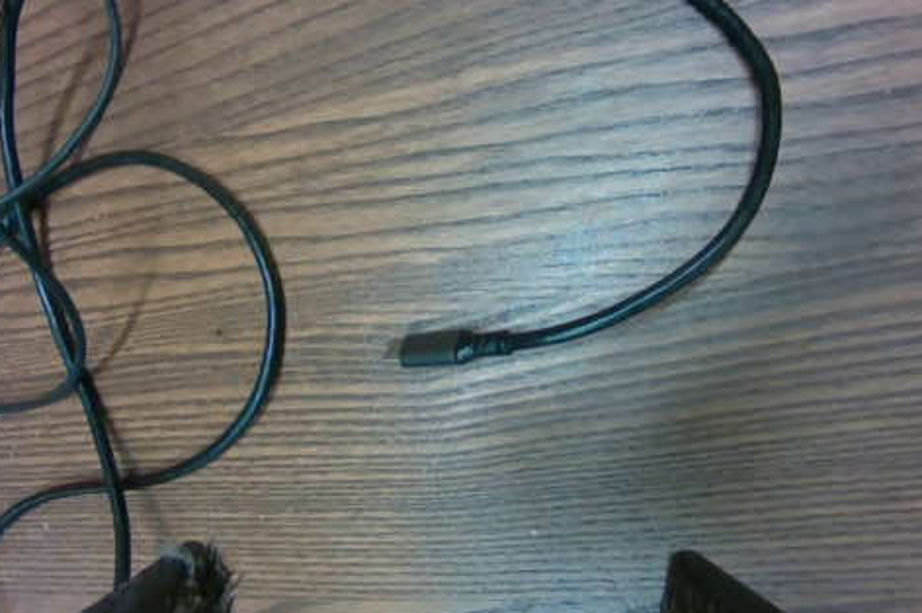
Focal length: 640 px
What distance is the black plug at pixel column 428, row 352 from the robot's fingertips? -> roughly 109 millimetres
